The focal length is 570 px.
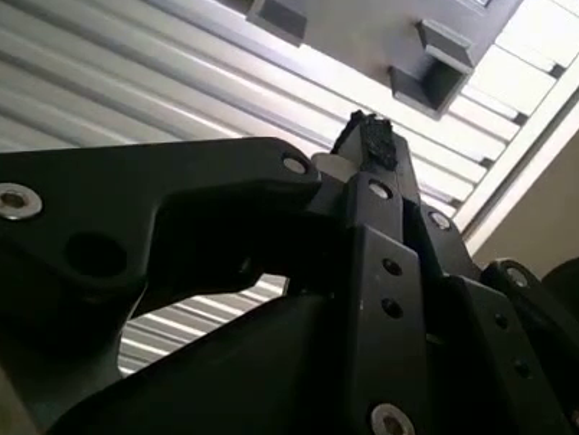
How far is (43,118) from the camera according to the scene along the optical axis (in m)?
0.398

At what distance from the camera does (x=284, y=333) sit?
80 millimetres

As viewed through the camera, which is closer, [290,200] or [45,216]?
[45,216]

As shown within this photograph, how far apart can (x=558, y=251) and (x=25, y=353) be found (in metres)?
1.558

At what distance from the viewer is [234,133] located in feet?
1.290

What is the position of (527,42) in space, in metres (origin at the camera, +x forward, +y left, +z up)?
(0.335, -0.149, 0.109)

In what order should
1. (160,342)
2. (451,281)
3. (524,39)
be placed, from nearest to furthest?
(451,281)
(524,39)
(160,342)

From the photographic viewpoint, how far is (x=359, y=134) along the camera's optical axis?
148 millimetres

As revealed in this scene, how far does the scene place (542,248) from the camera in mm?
1438

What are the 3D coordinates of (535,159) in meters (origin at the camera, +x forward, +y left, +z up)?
(0.383, -0.173, 0.041)

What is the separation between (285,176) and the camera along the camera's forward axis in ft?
0.337

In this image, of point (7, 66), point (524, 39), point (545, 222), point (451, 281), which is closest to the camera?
point (451, 281)

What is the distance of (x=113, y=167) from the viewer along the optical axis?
0.086 m

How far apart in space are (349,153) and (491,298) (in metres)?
0.061

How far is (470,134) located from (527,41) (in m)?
0.073

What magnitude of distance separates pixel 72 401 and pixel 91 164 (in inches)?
1.28

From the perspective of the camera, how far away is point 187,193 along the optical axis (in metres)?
0.089

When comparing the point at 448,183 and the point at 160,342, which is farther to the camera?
the point at 160,342

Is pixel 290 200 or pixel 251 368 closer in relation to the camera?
pixel 251 368

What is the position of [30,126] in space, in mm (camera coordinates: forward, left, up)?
(403, 174, 63)

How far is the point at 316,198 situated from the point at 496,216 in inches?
13.31

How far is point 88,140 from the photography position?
0.406 metres

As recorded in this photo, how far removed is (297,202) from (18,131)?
0.357 metres
